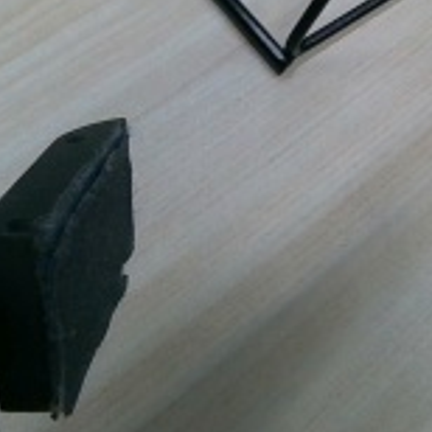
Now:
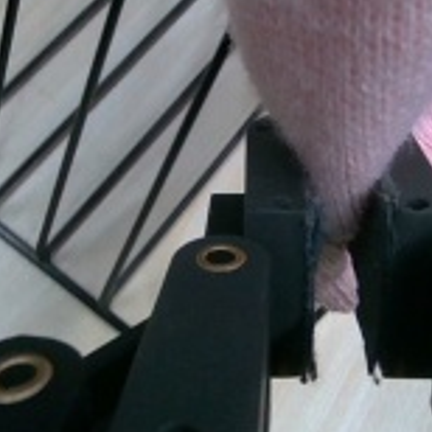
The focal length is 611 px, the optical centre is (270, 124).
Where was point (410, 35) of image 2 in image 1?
out of view
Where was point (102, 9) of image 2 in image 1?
out of view
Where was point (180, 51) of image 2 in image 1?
out of view
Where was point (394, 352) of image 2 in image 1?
on the gripper
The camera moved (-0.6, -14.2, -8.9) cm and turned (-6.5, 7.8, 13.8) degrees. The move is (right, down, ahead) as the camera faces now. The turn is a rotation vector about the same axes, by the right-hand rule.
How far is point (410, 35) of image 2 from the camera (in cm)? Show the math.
In image 1: out of view, so can't triangulate
Depth by eye ≈ 7.4 cm
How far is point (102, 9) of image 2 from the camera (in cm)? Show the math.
In image 1: out of view, so can't triangulate
Depth by eye ≈ 30.1 cm
